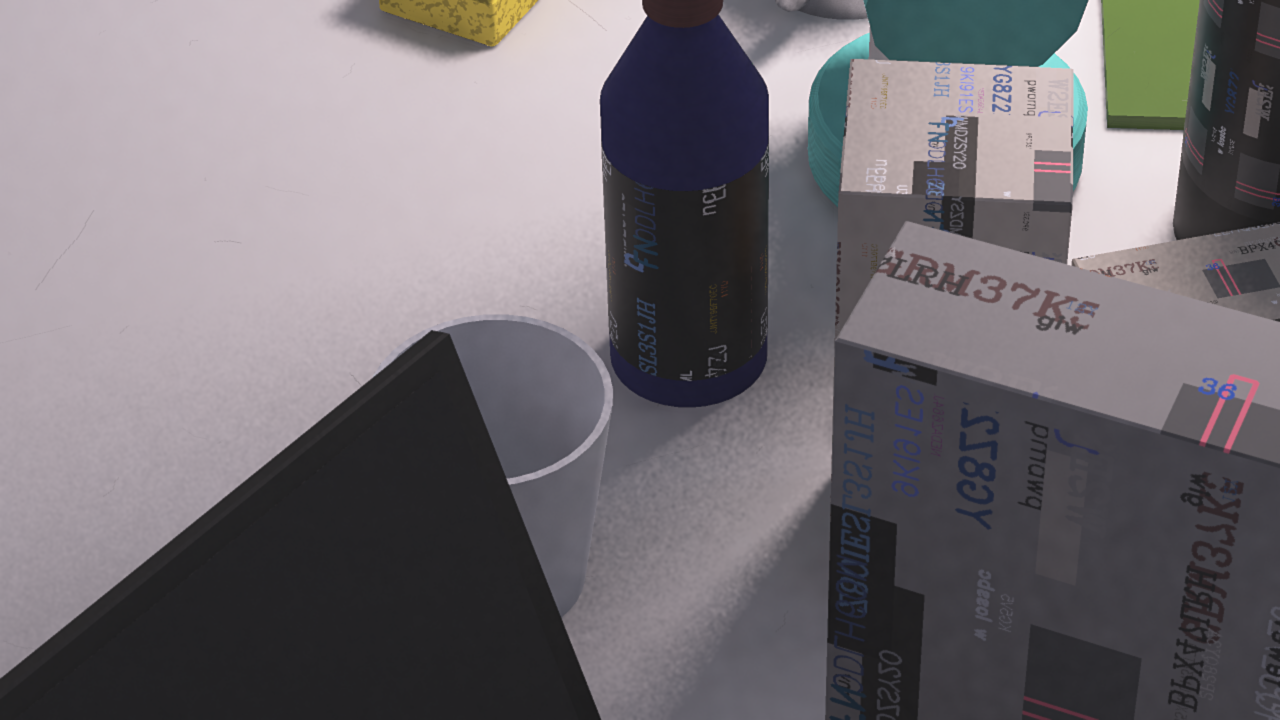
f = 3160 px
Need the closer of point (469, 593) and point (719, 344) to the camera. Point (469, 593).
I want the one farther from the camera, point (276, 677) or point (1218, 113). Point (1218, 113).
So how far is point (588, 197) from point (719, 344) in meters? Approximately 0.14 m.
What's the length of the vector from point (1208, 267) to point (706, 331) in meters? Approximately 0.20 m.
